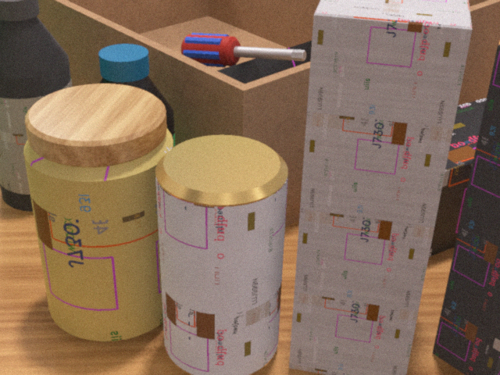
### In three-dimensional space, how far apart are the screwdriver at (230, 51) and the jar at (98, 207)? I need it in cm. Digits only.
30.1

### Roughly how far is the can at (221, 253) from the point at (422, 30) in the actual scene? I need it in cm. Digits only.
13.8

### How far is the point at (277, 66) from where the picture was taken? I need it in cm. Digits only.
65.5

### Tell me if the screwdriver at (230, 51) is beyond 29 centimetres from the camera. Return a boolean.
true

